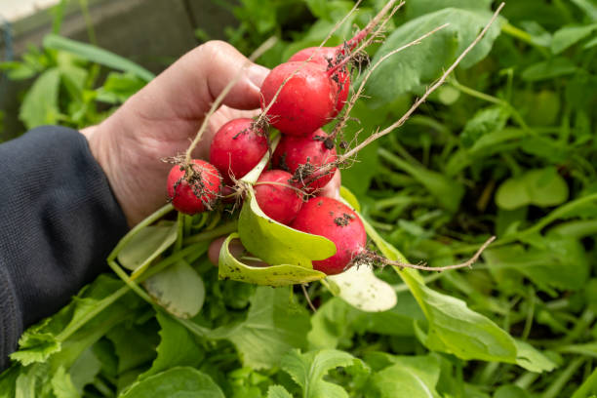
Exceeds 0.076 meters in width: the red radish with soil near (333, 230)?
Nope.
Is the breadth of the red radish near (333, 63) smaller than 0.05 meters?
Yep.
